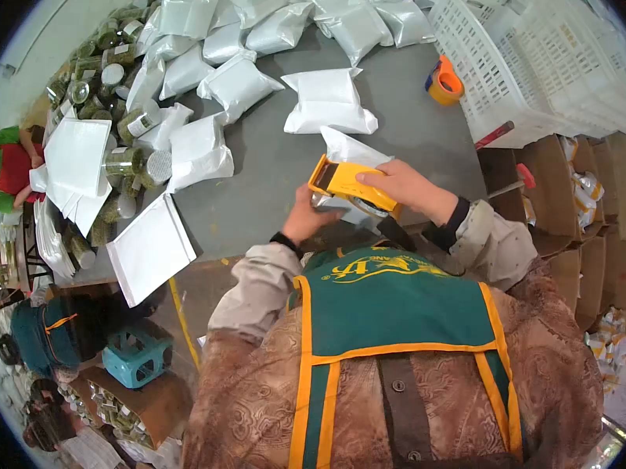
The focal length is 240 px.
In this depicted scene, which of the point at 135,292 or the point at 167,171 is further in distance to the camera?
the point at 135,292

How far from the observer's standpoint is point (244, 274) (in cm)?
39.4

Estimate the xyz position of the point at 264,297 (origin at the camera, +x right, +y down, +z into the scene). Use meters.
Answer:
(-0.077, 0.100, 0.369)

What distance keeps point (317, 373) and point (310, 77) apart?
1.994ft

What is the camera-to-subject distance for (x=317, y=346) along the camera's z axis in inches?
7.66

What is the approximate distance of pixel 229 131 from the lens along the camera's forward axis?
61.5 cm

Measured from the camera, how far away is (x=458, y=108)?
556 millimetres

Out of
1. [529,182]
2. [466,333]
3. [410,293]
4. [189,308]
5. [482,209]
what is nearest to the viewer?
[466,333]

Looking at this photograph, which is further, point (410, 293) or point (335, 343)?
point (410, 293)

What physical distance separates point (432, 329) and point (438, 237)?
0.833 feet

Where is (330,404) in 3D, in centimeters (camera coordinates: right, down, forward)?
(1.1, 12.5, 14.5)

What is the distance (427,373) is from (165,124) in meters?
0.773

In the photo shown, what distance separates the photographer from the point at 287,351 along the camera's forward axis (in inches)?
8.06

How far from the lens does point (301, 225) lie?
44.2 centimetres

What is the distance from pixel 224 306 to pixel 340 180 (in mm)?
285

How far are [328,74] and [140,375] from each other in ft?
5.758

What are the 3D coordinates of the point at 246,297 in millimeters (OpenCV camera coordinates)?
(-106, 100, 361)

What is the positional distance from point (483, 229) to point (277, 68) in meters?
0.699

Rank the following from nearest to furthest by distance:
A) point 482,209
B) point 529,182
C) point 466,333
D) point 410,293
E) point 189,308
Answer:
1. point 466,333
2. point 410,293
3. point 482,209
4. point 529,182
5. point 189,308

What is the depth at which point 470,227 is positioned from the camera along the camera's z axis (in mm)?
274

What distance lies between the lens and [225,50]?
0.532 metres

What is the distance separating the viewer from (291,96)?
1.930 feet

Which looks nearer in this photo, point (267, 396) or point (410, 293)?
point (267, 396)
